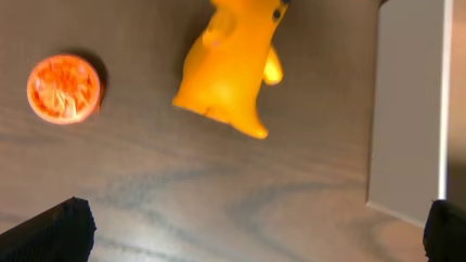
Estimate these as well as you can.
To make the small orange disc seen at (64, 88)'s bounding box enclose the yellow toy seen at (233, 61) as well, do you extend it on the right or left side? right
To guide a person at the camera from the yellow toy seen at (233, 61) to the small orange disc seen at (64, 88), do I say go right or left? left
